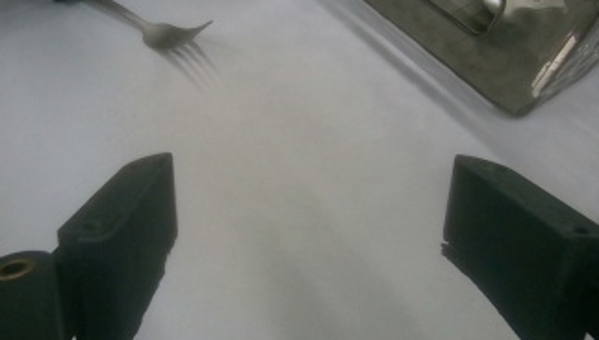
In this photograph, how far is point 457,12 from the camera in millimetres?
262

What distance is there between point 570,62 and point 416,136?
2.96 inches

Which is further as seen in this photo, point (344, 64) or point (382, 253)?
point (344, 64)

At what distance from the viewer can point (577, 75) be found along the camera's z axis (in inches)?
8.72

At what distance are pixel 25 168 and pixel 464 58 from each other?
0.803 ft

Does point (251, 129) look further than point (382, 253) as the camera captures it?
Yes

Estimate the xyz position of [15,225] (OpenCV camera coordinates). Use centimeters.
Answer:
(-13.9, 2.7, 18.9)

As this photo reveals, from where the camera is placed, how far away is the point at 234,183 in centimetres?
20.1

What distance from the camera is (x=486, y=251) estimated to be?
87 millimetres

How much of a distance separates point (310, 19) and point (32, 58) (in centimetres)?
18.3

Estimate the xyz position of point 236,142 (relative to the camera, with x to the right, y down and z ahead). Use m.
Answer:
(-0.034, -0.015, 0.214)

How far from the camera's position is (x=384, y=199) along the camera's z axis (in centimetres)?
19.7

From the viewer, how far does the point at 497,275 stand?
85 millimetres

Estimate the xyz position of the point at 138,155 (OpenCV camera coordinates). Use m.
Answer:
(-0.086, -0.008, 0.210)

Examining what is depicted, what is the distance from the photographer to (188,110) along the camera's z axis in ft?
0.738

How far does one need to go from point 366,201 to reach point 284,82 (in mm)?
87

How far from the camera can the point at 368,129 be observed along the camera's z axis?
0.218 m

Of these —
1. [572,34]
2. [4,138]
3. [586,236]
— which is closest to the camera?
[586,236]

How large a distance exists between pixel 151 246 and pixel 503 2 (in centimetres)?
18.6

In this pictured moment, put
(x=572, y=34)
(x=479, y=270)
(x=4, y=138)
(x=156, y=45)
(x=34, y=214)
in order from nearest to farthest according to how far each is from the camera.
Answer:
(x=479, y=270)
(x=572, y=34)
(x=34, y=214)
(x=4, y=138)
(x=156, y=45)

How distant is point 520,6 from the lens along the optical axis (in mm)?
180

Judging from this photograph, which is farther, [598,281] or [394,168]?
[394,168]

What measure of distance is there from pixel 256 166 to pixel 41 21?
197 millimetres
